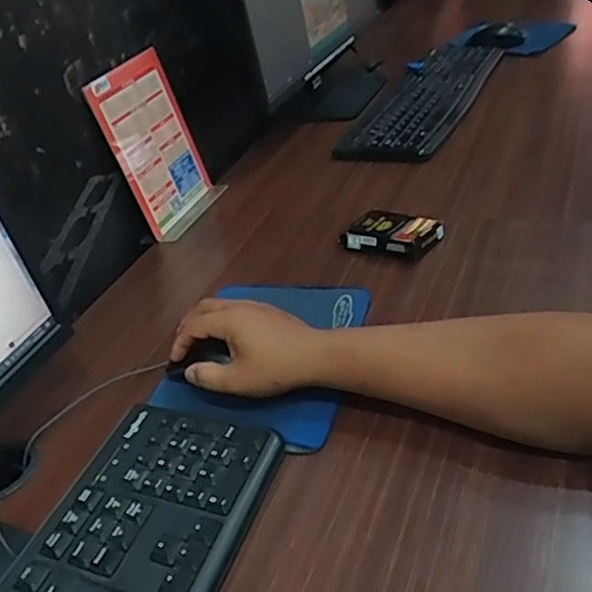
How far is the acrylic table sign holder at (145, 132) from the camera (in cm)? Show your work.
Opposite edges: (113, 69), (195, 221)
Actual size ≈ 23.3 cm
Size in the image = sqrt((195 - 113)^2 + (221 - 69)^2) = 173 px
Focal length ≈ 620 px
Depth = focal length * actual size / size in the image = 620 * 23.3 / 173 = 83.5 cm
